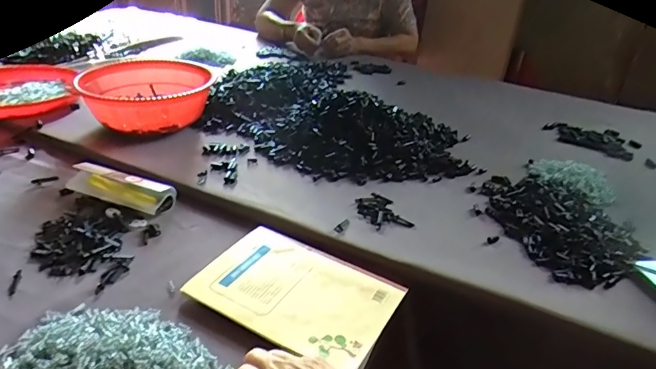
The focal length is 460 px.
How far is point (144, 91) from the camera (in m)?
0.787
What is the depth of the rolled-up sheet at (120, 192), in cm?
63.6
